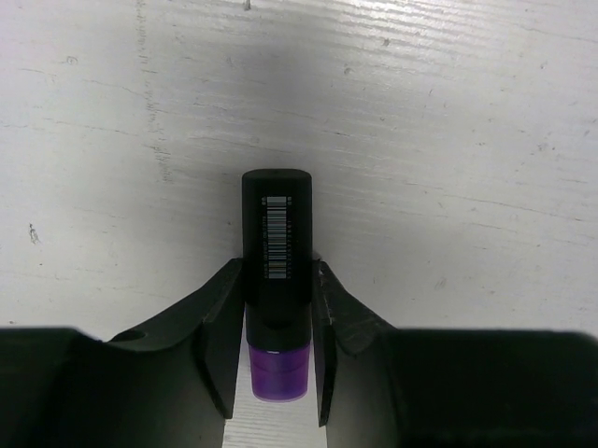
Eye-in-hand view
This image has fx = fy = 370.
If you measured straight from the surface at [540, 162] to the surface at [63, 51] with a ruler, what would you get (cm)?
approx 16.4cm
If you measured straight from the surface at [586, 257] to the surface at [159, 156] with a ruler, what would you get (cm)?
approx 17.1cm
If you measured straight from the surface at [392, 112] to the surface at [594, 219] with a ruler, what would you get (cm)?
approx 9.2cm
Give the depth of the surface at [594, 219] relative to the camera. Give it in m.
Roughly 0.139m from the viewpoint.
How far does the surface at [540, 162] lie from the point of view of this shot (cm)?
I'd estimate 12.9cm.
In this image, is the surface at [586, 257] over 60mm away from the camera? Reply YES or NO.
YES
